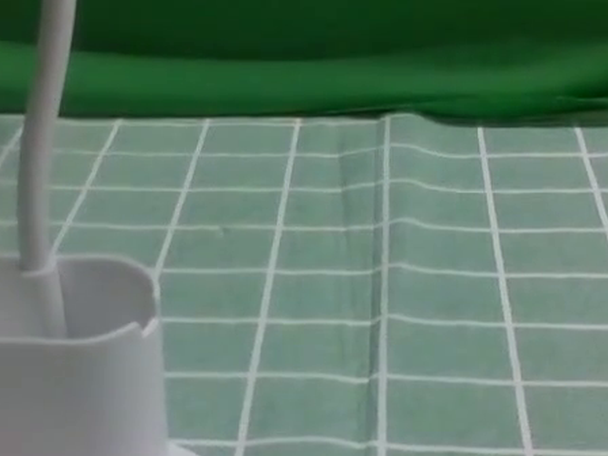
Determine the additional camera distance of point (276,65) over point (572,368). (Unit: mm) 237mm more distance.
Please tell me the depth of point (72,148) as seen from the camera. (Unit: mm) 626mm, roughly.
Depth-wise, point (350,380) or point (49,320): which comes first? The nearer one is point (49,320).
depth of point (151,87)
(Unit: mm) Its depth is about 676mm.
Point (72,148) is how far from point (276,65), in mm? I get 125mm.
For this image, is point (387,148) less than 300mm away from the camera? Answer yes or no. no
